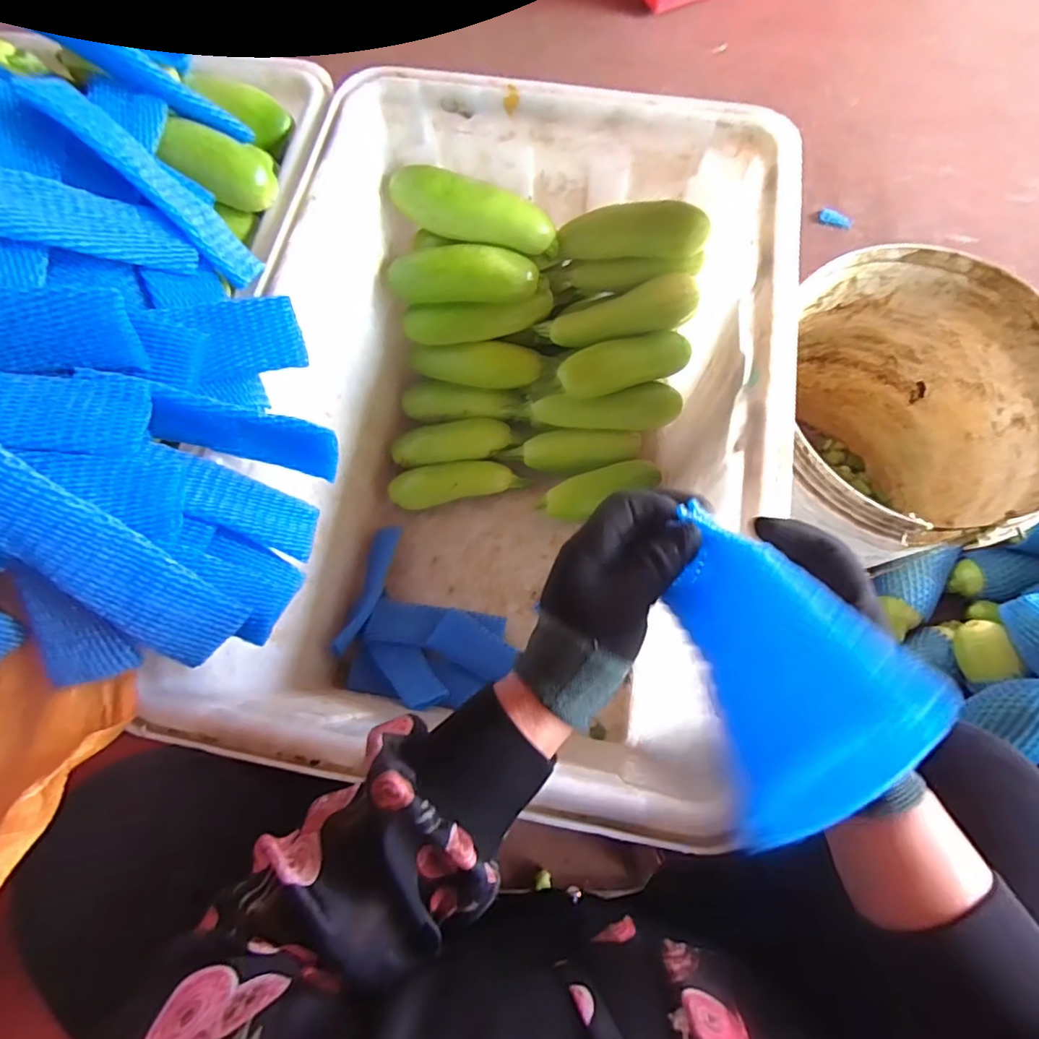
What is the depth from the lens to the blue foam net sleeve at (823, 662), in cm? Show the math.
Edge pixels: (677, 507), (956, 722)
True size parallel to the image plane: about 14.2 cm
Size in the image = sqrt((956 - 677)^2 + (722 - 507)^2) = 352 px
Focal length: about 550 px
Distance from the camera = focal length * true size / size in the image = 550 * 14.2 / 352 = 22.2 cm
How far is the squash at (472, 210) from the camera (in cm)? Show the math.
Edge pixels: (386, 185), (556, 237)
True size parallel to the image plane: about 21.3 cm
Size in the image = sqrt((556 - 386)^2 + (237 - 185)^2) = 178 px
Distance from the camera = focal length * true size / size in the image = 550 * 21.3 / 178 = 65.8 cm
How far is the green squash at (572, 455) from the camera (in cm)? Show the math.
Edge pixels: (506, 452), (642, 452)
True size parallel to the image plane: about 20.4 cm
Size in the image = 642 - 506 = 136 px
Distance from the camera = focal length * true size / size in the image = 550 * 20.4 / 136 = 82.5 cm
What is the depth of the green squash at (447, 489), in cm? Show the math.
Edge pixels: (388, 496), (511, 470)
True size parallel to the image plane: about 18.4 cm
Size in the image = sqrt((511 - 388)^2 + (496 - 470)^2) = 126 px
Distance from the camera = focal length * true size / size in the image = 550 * 18.4 / 126 = 80.3 cm
